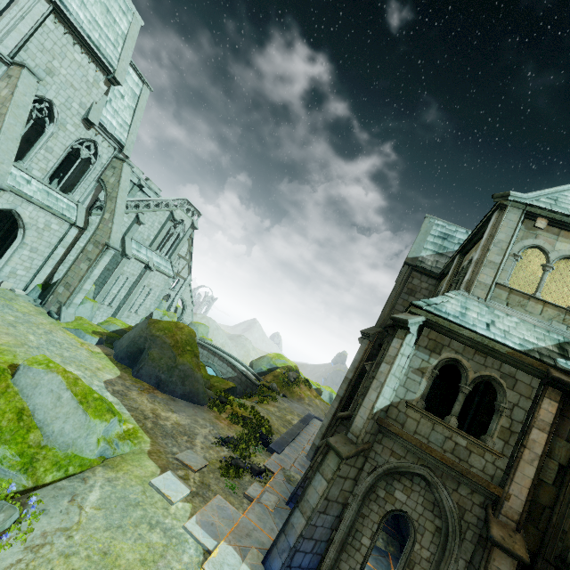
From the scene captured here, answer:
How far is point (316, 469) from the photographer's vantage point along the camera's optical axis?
8289 mm

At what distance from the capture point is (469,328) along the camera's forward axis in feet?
27.6

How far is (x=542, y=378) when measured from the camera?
309 inches

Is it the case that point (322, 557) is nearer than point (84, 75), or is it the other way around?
point (322, 557)

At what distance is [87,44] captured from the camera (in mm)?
17281

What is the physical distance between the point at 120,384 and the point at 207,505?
322 inches

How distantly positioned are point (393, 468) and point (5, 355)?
1492 centimetres

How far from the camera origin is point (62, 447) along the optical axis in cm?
848

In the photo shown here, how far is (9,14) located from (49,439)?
802 inches

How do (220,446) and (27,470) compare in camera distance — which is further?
(220,446)

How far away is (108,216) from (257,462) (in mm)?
18311

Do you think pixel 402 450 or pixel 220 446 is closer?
pixel 402 450

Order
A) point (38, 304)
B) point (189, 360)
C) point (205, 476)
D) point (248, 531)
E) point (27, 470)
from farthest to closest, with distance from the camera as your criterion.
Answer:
point (38, 304), point (189, 360), point (205, 476), point (248, 531), point (27, 470)

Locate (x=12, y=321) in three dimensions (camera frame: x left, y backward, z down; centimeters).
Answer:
(1390, -1456, 189)

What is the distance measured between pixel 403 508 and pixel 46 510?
8975 mm

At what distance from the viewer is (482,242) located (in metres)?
10.7

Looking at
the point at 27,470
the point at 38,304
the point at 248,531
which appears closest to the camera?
the point at 27,470

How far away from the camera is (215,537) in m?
7.95

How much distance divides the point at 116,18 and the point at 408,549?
31.2 m

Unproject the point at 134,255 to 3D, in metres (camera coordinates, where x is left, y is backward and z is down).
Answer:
(13.95, -26.33, -2.76)

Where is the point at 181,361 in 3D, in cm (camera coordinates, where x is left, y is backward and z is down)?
(628, -1725, 461)

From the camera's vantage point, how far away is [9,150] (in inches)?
535

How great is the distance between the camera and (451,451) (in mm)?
7918
